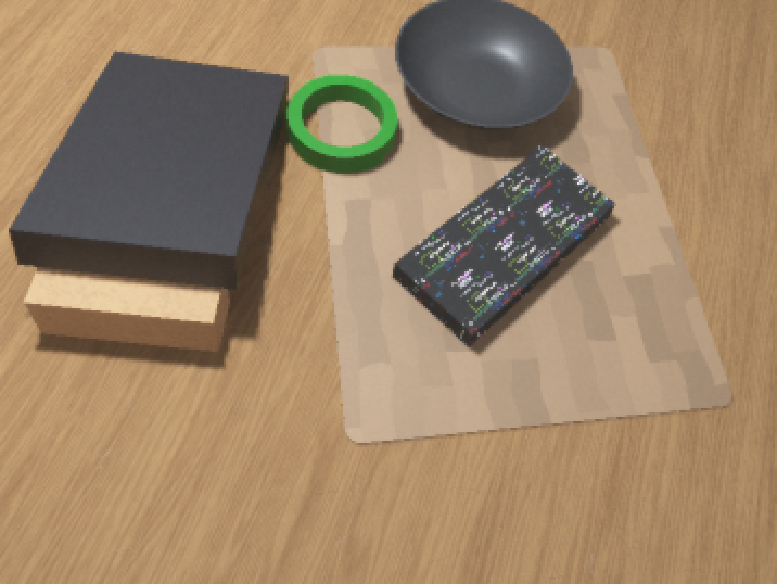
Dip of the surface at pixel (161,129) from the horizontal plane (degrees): 13
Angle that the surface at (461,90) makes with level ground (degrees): 0
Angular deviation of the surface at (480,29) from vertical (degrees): 46
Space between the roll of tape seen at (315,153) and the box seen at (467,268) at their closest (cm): 9.6
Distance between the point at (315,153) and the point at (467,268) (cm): 17.5
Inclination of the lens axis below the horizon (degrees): 60
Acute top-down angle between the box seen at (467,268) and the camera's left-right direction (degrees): 44
